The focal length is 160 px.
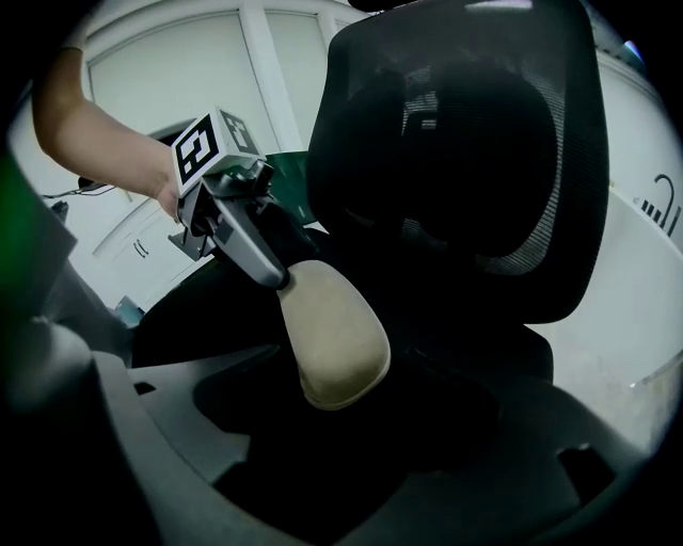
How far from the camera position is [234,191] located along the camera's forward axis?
0.418 feet

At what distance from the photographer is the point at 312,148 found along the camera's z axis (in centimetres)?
25.8

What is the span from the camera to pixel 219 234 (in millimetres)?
121

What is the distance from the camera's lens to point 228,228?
119 millimetres

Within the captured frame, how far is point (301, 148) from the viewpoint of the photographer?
1512 millimetres

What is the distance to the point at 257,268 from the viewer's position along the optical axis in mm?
125

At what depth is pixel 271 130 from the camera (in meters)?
1.355

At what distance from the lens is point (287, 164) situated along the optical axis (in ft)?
3.002
